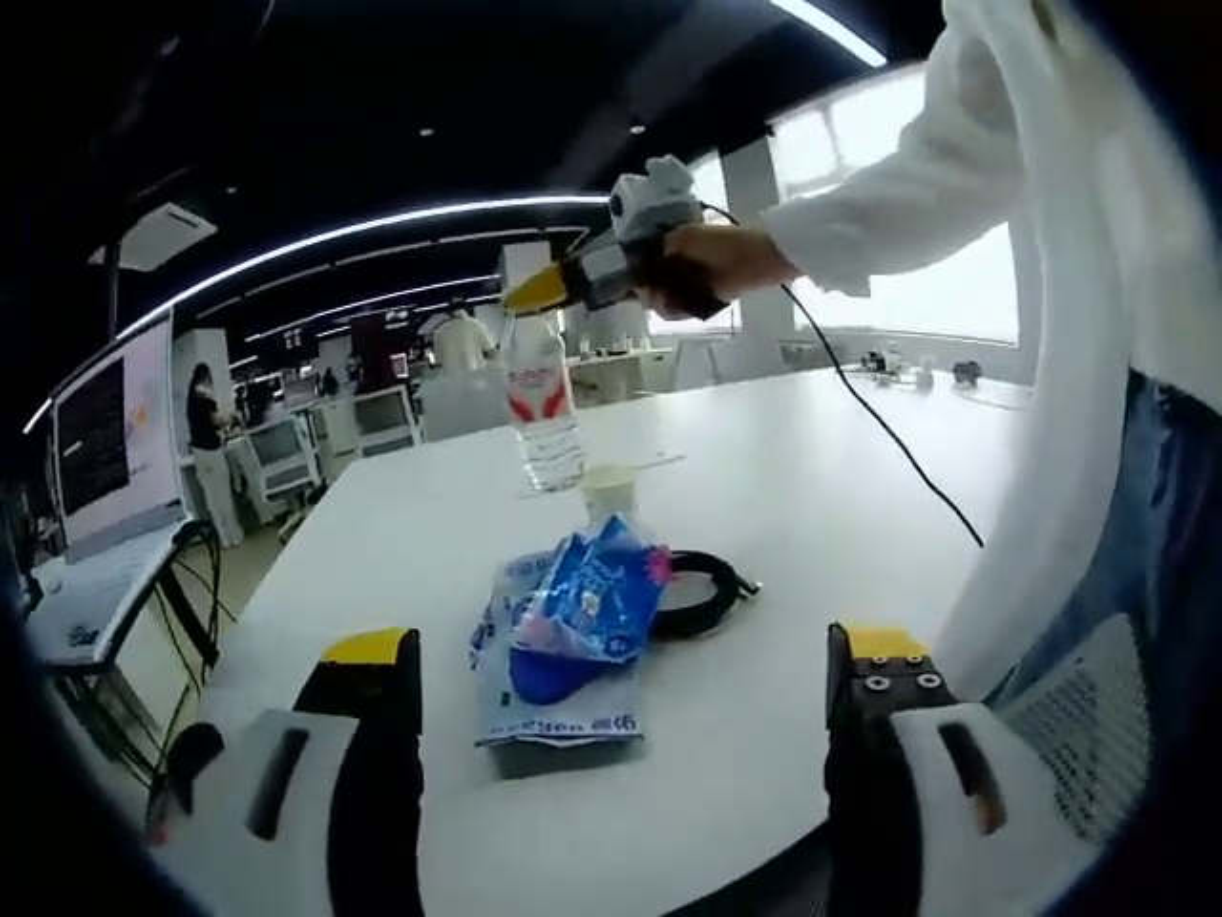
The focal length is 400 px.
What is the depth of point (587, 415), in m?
1.17
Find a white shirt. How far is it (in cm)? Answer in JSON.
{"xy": [464, 344], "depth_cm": 260.8}
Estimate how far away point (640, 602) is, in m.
0.30
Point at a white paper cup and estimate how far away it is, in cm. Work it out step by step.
Pixel: (608, 486)
Edge pixels: (583, 495), (635, 492)
Apparent size = √((635 - 583)² + (495 - 492)²) = 52 px
True size ≈ 5.4 cm
Depth = focal length × true size / apparent size = 400 × 5.4 / 52 = 41.5 cm
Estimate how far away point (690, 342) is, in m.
2.11
